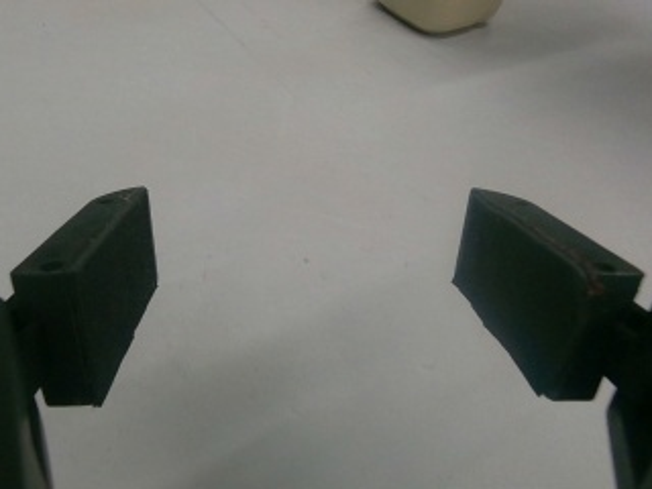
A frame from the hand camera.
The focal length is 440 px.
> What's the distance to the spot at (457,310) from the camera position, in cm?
Close to 18.4cm.
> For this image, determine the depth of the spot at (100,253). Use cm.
Estimated at 7.7cm.
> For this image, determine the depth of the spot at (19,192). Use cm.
Around 18.3cm.
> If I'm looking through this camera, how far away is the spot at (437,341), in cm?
Maybe 17.3cm.
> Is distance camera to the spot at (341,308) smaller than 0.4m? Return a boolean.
True
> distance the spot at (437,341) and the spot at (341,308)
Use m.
Best guess: 0.038m.
